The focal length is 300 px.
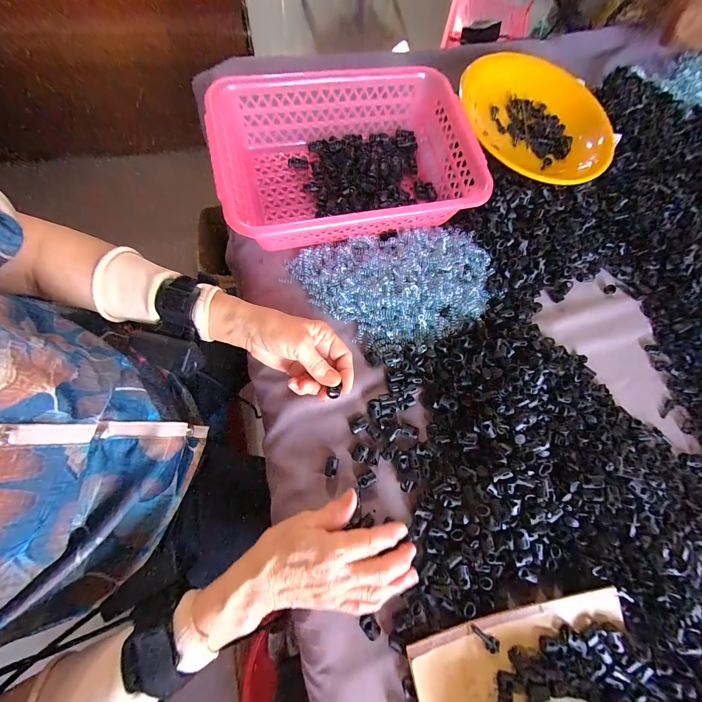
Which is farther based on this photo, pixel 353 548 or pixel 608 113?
pixel 608 113

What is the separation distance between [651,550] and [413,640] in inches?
9.73

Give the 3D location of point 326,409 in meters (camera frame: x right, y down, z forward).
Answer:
(-0.028, 0.065, 0.341)

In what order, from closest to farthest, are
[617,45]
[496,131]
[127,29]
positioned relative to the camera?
[496,131] < [617,45] < [127,29]

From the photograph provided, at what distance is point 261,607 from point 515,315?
0.401 metres

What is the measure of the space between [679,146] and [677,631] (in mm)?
654

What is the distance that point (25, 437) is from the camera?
0.195 m

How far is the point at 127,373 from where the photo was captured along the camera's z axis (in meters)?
0.296

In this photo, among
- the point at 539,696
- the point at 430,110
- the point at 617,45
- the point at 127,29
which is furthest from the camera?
the point at 127,29

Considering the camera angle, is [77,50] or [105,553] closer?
[105,553]

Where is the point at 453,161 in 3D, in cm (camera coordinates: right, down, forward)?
(13.3, -24.7, 39.4)

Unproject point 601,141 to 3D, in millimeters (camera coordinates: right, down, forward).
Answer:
(363, -303, 440)

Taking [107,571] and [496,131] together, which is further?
[496,131]

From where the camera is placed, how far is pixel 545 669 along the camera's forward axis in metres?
0.279

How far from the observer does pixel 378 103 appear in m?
0.413

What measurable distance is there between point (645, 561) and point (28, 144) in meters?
1.311

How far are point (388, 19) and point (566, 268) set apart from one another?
61.42 inches

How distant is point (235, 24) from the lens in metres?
0.678

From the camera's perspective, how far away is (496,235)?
0.392 metres

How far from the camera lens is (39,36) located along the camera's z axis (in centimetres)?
59.4

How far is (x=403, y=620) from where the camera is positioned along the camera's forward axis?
29.1cm

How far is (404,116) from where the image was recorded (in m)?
0.432

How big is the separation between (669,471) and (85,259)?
66.6cm
